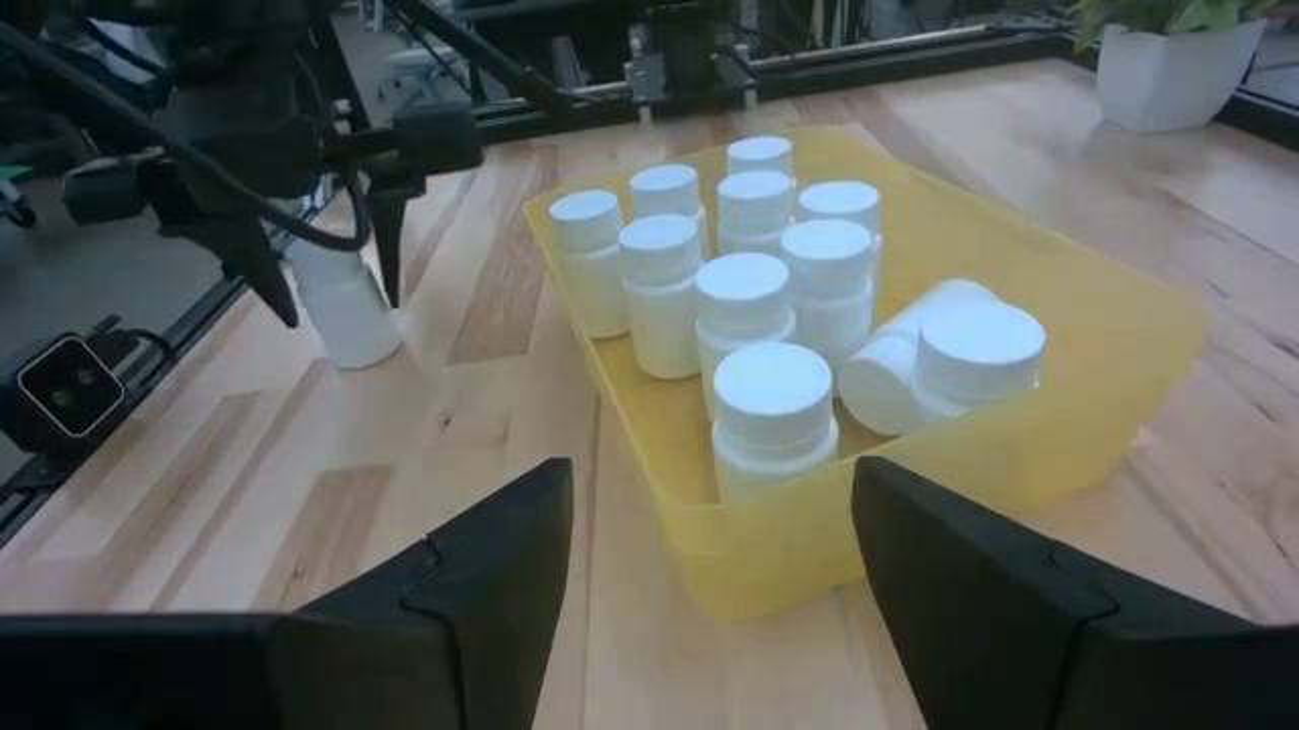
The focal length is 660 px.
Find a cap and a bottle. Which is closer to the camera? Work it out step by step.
Cap: pixel (583, 211), depth ≈ 32.6 cm
Bottle: pixel (660, 262), depth ≈ 28.5 cm
Depths: 28.5 < 32.6
Closer: bottle
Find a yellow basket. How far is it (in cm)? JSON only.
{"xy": [764, 550], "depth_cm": 19.1}
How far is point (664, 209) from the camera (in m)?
0.331
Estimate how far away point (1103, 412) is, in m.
0.203
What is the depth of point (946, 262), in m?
0.315
